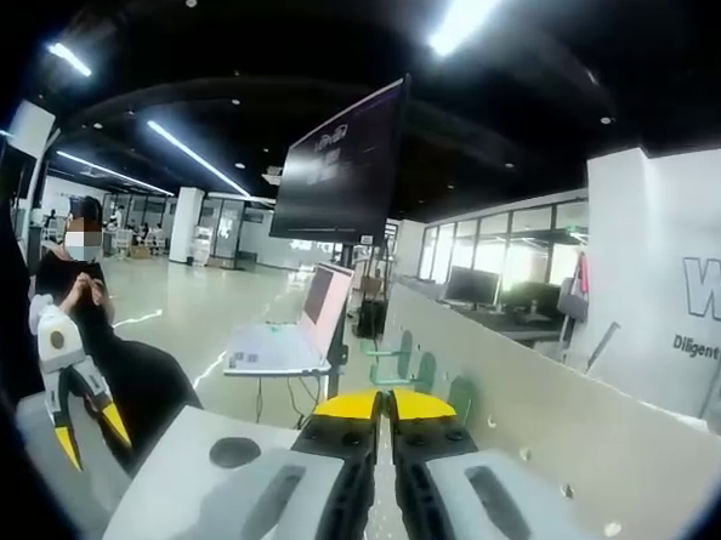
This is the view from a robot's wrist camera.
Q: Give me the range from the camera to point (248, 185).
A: It's about 5.01 m away.
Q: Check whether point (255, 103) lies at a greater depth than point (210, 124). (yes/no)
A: no
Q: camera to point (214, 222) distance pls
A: Point (214, 222) sits about 5.51 m away.
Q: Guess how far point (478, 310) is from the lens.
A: It's about 2.49 m away.
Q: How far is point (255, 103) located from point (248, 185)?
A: roughly 3.02 m
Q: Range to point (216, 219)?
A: Roughly 5.49 m from the viewpoint.
